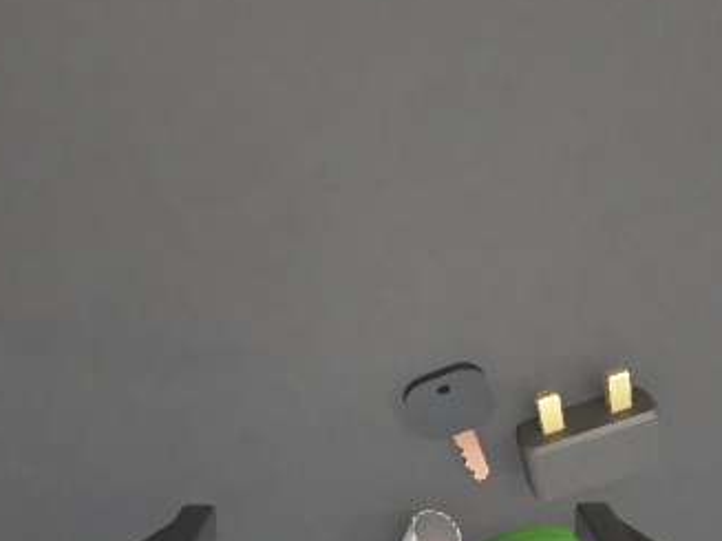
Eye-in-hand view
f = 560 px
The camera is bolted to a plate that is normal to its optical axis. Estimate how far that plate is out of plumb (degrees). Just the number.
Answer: 59
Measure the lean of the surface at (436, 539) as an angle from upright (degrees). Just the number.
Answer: 1
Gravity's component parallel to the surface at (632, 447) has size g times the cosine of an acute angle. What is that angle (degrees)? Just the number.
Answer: 90
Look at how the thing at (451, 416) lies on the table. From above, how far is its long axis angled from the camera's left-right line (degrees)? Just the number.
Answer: 69
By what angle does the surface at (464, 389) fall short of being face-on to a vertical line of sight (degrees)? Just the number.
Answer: 0
